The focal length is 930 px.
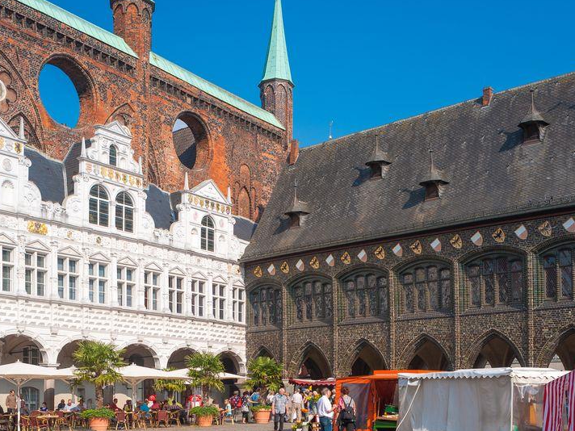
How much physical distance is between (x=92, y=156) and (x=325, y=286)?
1168 cm

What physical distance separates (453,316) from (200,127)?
57.6ft

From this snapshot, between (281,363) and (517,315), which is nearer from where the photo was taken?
(517,315)

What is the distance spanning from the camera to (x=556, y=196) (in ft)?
110

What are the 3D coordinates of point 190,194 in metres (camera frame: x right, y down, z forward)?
(-4.40, -0.98, 42.28)

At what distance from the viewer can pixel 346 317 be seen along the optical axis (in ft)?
132

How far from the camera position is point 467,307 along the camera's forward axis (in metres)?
35.9

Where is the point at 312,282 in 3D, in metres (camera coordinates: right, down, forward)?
(1.10, 3.02, 41.67)

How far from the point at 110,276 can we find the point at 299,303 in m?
9.31

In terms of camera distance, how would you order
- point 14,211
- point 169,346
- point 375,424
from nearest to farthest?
point 375,424, point 14,211, point 169,346

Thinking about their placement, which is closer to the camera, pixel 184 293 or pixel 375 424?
pixel 375 424

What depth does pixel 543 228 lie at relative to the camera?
3372 cm

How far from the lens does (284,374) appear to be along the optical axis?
41798 mm

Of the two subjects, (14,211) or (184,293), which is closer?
(14,211)

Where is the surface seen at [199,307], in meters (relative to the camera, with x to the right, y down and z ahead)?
(-3.96, 4.14, 42.04)

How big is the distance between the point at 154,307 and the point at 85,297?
4.37 meters

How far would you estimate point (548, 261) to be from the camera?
33780 mm

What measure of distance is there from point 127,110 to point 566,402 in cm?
2848

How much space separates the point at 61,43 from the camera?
128ft

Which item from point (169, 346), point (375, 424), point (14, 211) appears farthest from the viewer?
point (169, 346)

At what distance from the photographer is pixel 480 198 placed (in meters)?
36.2

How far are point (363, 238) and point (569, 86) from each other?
10429 millimetres

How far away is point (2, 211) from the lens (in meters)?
32.7
